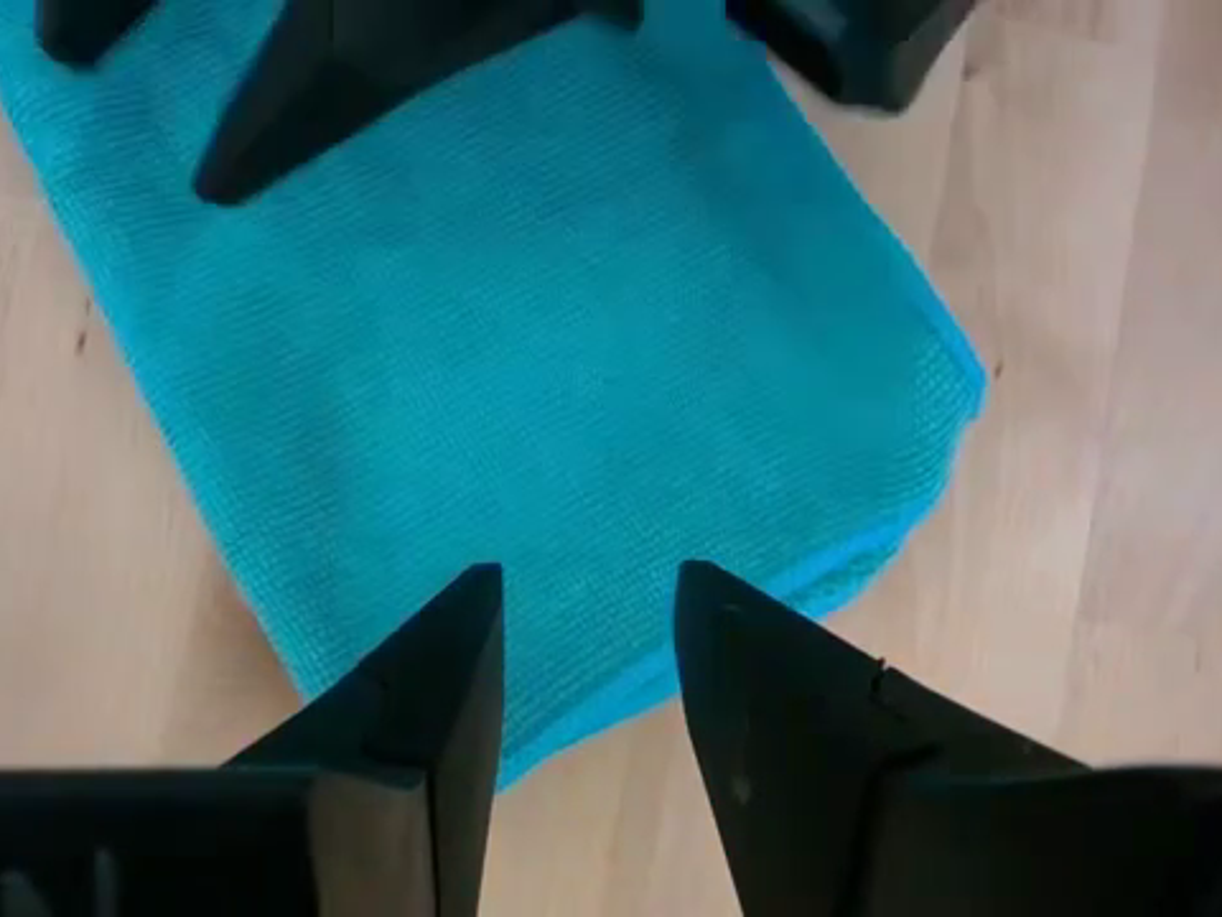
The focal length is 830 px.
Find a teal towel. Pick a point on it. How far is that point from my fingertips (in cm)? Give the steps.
Where the fingertips would meet: pixel (585, 611), depth: about 11.0 cm
Teal towel: pixel (561, 345), depth: about 17.2 cm
Forward = object depth - fingertip depth = 17.2 - 11.0 = 6.2 cm
Right of the fingertips: about 0.1 cm
Down from the fingertips: about -4.4 cm
Distance = sqrt(forward^2 + right^2 + down^2) = sqrt(6.2^2 + 0.1^2 + (-4.4)^2) = 7.6 cm
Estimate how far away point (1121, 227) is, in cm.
18.9
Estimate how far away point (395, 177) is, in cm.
17.2
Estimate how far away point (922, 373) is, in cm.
17.5
